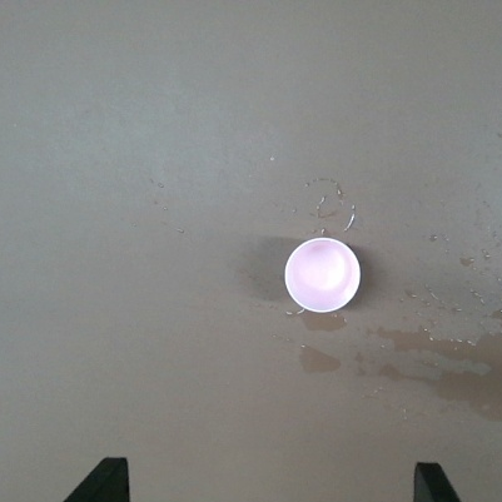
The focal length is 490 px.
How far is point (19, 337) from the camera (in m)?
0.606
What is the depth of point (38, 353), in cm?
61.0
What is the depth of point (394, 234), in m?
0.567
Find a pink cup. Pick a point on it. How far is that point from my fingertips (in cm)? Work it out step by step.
Where the fingertips would meet: pixel (272, 489), depth: about 16.4 cm
Pink cup: pixel (322, 269), depth: about 55.0 cm
Forward = object depth - fingertip depth = 55.0 - 16.4 = 38.6 cm
Right of the fingertips: about 3.2 cm
Down from the fingertips: about -10.3 cm
Distance = sqrt(forward^2 + right^2 + down^2) = sqrt(38.6^2 + 3.2^2 + (-10.3)^2) = 40.1 cm
